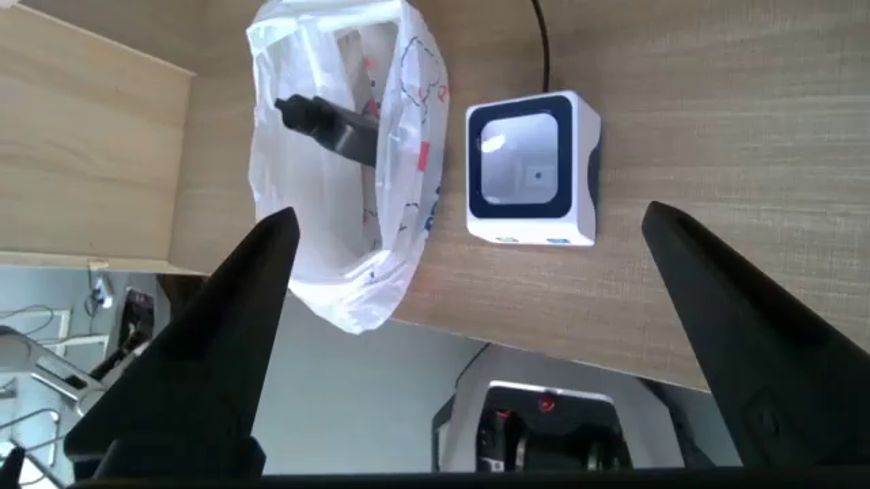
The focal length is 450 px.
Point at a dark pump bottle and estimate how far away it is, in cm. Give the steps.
Position in the image: (326, 125)
Edge pixels: (320, 145), (337, 106)
Apparent size = √((337 − 320)² + (145 − 106)²) = 43 px
True size ≈ 3.8 cm
Distance = focal length × true size ÷ apparent size = 450 × 3.8 ÷ 43 = 39.8 cm
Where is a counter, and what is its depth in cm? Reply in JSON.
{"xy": [734, 177], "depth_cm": 30.8}
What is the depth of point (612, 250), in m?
0.344
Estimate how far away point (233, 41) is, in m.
0.671
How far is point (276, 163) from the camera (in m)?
0.514
